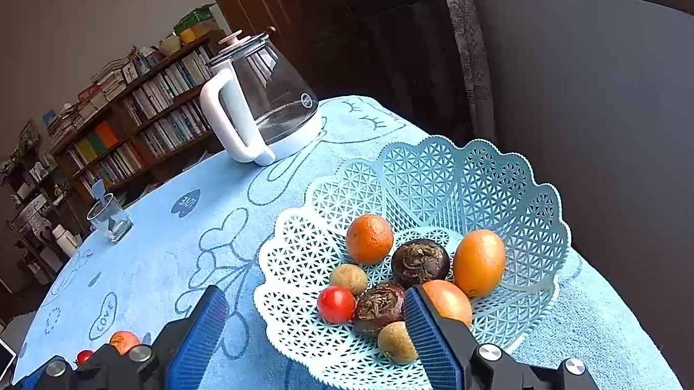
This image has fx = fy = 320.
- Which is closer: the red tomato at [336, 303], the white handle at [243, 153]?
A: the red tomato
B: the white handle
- A
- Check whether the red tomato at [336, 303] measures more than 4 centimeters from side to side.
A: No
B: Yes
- A
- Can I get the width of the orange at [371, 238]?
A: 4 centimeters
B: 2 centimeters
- A
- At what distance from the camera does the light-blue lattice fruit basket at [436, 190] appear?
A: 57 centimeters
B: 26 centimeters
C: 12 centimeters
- B
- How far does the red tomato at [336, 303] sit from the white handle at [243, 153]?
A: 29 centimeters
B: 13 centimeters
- A
